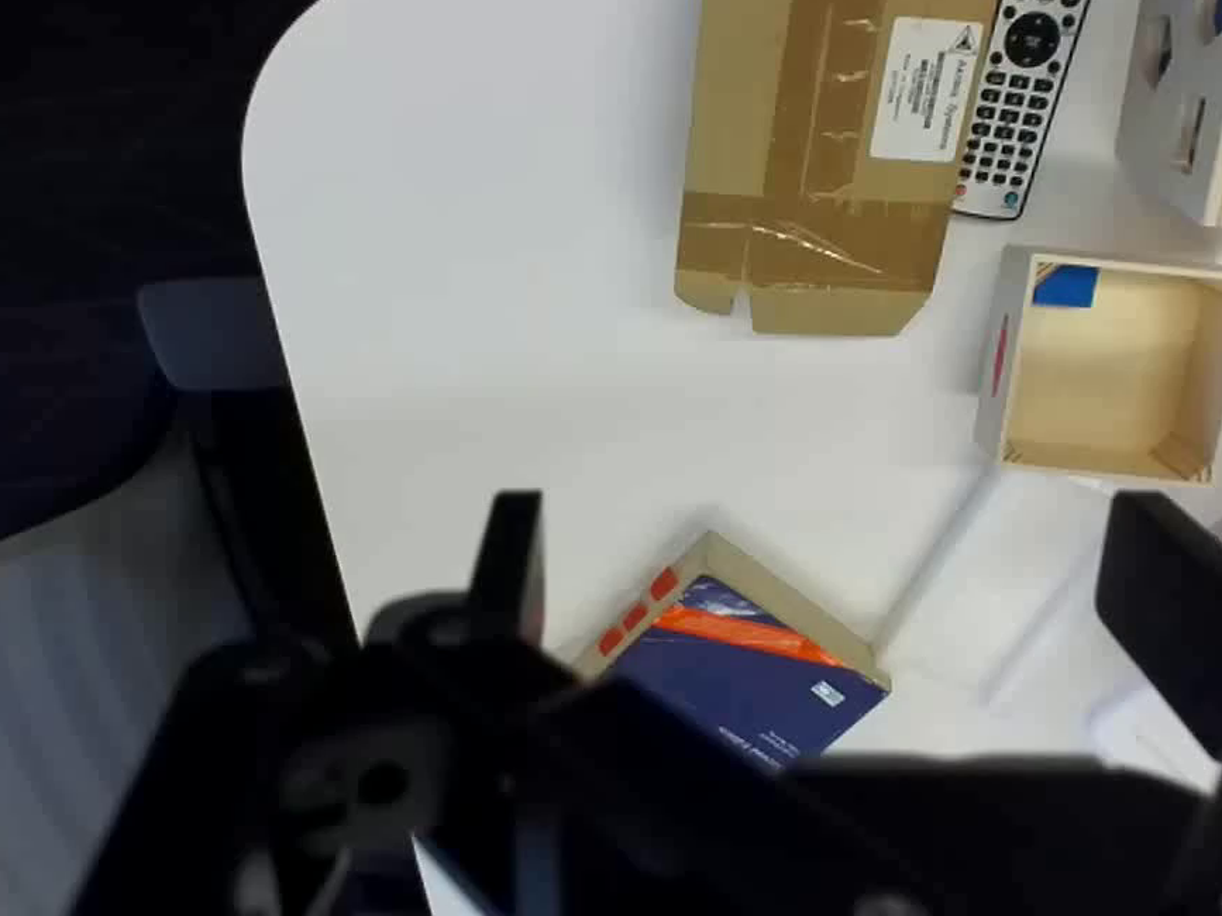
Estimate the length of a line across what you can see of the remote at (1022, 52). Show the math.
Actual size ≈ 4.4 cm
Edge pixels: (992, 45), (1067, 64)
Size in the image = sqrt((1067 - 992)^2 + (64 - 45)^2) = 77 px
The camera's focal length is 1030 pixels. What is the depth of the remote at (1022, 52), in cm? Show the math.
Distance from the camera = focal length * actual size / size in the image = 1030 * 4.4 / 77 = 58.9 cm
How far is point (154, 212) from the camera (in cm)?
155.8
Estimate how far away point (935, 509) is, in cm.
75.3
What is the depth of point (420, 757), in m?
0.114
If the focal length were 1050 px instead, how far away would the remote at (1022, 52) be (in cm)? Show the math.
Distance from the camera = focal length * actual size / size in the image = 1050 * 4.4 / 77 = 60.0 cm
